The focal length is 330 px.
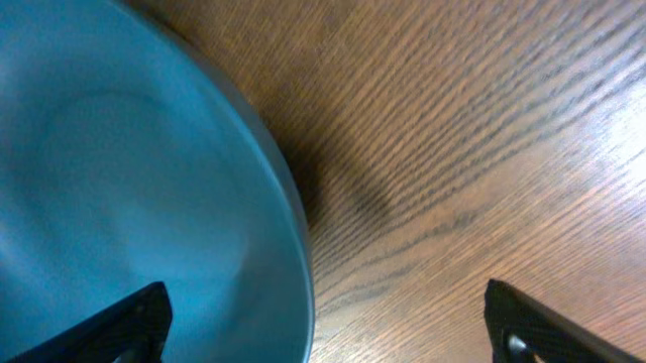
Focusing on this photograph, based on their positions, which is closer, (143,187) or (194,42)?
(194,42)

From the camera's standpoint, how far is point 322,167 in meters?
0.13

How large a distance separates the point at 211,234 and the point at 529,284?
0.458ft

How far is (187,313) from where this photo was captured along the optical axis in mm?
175

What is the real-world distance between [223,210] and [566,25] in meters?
0.14

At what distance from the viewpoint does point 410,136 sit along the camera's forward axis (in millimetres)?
121

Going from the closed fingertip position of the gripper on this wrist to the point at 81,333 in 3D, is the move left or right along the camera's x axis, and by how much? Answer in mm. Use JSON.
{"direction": "left", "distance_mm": 50}

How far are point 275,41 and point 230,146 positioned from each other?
0.142ft

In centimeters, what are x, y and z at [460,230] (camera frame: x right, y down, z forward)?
(5.6, 2.0, 13.1)

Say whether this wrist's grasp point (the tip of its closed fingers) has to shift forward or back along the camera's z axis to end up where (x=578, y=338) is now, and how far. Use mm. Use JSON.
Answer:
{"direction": "back", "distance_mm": 31}

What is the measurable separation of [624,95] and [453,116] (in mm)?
50

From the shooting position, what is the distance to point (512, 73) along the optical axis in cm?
10.6

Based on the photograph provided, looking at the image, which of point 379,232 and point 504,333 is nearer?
point 504,333

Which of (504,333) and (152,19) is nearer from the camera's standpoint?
(504,333)

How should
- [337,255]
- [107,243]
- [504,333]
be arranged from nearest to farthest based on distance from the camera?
[504,333] < [337,255] < [107,243]

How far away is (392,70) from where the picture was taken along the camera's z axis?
0.375 ft

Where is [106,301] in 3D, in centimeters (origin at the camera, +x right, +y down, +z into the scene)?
(-12.2, 7.0, 18.6)

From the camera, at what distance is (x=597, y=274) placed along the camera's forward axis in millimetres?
125

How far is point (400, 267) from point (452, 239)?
0.085 ft

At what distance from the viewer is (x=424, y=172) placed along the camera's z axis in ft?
0.41

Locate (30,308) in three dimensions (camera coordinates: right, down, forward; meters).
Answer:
(-0.159, 0.071, 0.179)

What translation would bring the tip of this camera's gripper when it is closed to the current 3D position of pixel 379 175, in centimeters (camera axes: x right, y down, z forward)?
(2.3, -3.7, 3.5)

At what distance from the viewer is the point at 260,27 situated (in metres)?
0.12

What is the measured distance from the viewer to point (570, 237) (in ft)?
0.40

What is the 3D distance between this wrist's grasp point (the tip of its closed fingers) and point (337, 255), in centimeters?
5.4

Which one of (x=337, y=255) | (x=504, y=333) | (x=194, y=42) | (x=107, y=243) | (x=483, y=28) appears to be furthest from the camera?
(x=107, y=243)

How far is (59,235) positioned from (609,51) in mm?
252
